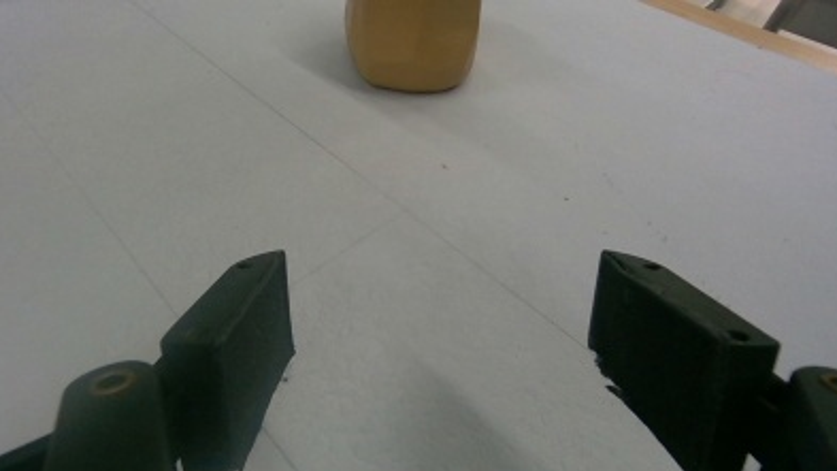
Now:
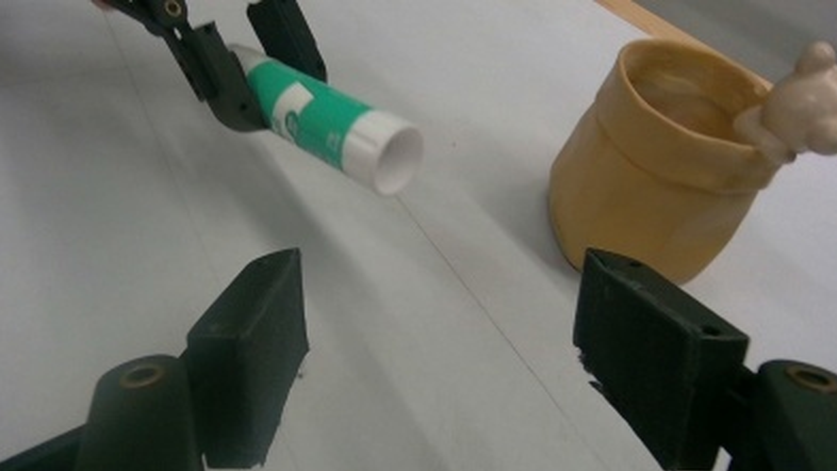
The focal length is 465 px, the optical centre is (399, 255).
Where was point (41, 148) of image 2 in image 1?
out of view
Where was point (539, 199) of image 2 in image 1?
[345, 49]
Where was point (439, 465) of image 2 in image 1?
[249, 221]
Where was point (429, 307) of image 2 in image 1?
[241, 129]
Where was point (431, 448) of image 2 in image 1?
[242, 213]
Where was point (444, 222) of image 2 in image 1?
[256, 74]
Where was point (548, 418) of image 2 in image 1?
[346, 181]
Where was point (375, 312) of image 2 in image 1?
[192, 138]
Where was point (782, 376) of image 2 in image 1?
on the gripper
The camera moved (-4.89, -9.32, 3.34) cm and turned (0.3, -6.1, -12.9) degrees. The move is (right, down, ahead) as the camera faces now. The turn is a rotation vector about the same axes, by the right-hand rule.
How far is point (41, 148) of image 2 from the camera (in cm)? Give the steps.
In image 1: out of view, so can't triangulate
Depth ≈ 21.8 cm
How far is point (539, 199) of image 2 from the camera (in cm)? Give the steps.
In image 1: (345, 49)
Lens distortion: small
Without the rotation = (345, 49) rotated by (-0.3, 6.1, 12.9) degrees = (441, 51)
Shift in y = 51 − 199 = -148 px
Pixels from centre = 51 − 255 = -204 px
Depth = (focal length × move down − pixels from centre × move ahead) ÷ shift = (465 × (-9.32) − (-204) × 3.34) ÷ (-148) = (-4333.8 − (-681.36)) ÷ (-148) = -3652.44 ÷ (-148) = 24.7 cm
